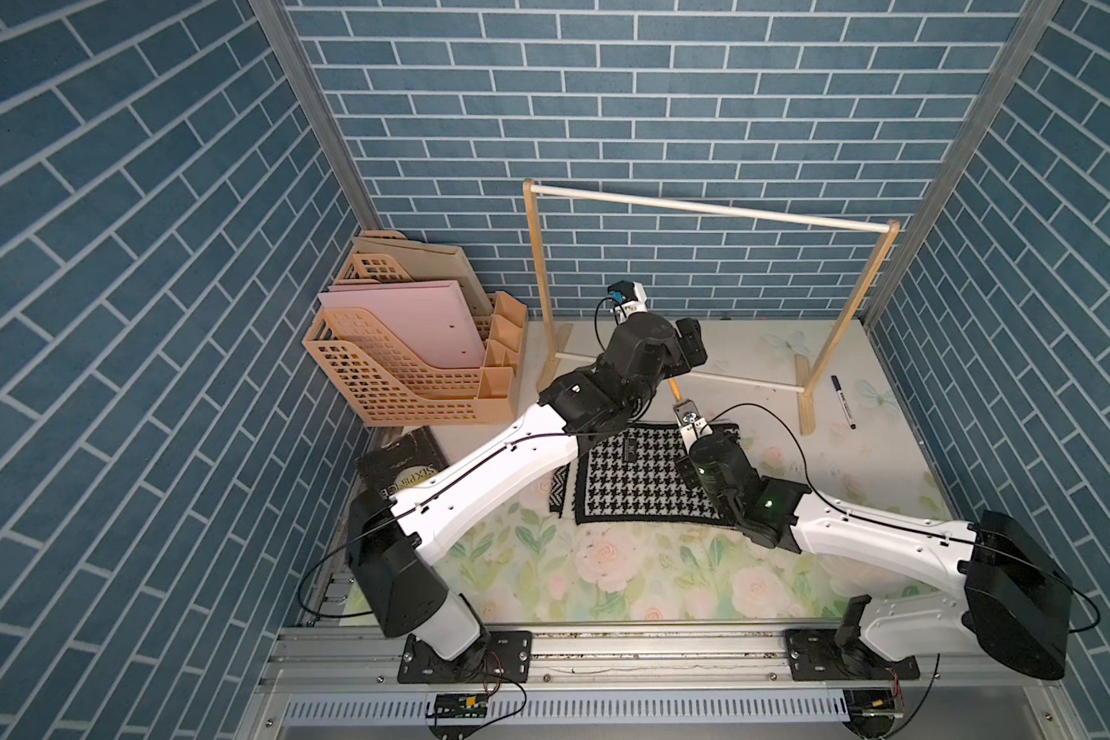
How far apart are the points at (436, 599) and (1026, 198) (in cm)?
104.1
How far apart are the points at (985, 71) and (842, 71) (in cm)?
25.0
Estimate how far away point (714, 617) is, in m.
0.801
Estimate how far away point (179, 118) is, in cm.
59.8
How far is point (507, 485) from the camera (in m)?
0.471
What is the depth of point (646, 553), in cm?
85.8
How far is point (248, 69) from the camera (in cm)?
71.2
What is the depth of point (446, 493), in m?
0.444
